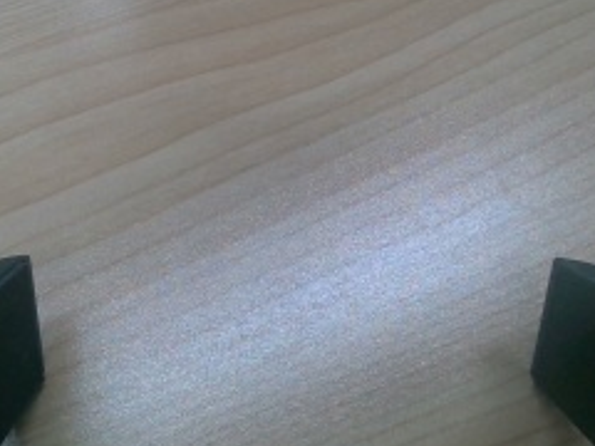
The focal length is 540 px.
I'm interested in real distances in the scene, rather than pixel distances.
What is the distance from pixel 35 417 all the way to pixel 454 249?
3.45 inches

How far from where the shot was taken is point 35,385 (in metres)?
0.090

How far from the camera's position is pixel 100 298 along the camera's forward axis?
102 mm

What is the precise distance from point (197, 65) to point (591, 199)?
0.095 meters

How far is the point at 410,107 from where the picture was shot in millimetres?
133

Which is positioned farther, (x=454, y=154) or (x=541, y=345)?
(x=454, y=154)

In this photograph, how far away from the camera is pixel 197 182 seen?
0.383 feet

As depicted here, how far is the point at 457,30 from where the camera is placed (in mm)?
147

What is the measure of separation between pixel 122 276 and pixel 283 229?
34mm

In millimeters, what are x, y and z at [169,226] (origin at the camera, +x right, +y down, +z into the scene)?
(-27, 1, 111)

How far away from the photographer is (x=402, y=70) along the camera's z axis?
0.454ft

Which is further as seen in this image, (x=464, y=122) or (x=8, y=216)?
(x=464, y=122)

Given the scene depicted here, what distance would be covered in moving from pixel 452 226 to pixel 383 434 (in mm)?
46

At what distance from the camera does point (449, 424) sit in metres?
0.098

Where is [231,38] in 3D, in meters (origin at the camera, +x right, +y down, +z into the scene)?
(-0.017, -0.047, 0.139)

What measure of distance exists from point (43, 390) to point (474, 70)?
12.3 centimetres

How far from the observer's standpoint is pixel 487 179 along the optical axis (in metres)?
0.124

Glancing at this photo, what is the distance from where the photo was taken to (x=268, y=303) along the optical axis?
0.105 metres

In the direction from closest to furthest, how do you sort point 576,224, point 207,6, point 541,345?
point 541,345 < point 576,224 < point 207,6

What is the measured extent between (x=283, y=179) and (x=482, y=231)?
0.043 metres

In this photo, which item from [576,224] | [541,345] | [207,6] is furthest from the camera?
[207,6]

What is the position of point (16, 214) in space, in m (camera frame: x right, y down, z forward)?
(-0.060, -0.002, 0.109)
